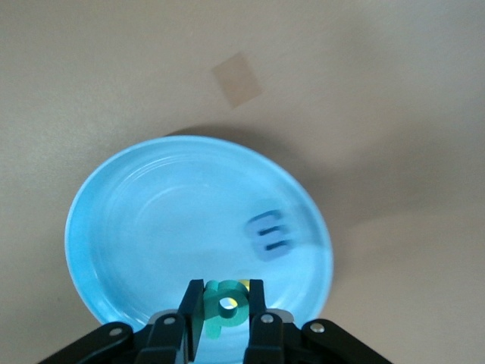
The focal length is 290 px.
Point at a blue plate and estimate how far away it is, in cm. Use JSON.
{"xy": [177, 210], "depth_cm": 22.4}
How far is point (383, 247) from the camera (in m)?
0.228
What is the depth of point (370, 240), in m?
0.227
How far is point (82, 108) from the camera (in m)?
0.211
